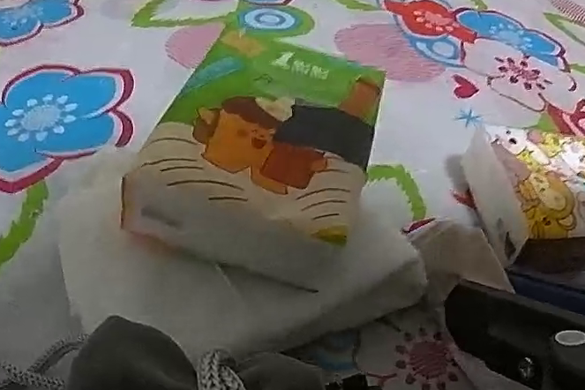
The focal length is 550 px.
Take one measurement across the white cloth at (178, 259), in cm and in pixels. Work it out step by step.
Actual span ≈ 9.4 cm
Endpoints: (59, 231), (394, 310)
Span in pixels = √((394 - 59)² + (310 - 231)²) = 344 px
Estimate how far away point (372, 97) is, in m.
0.139
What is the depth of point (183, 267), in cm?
13.4
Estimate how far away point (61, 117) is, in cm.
21.6
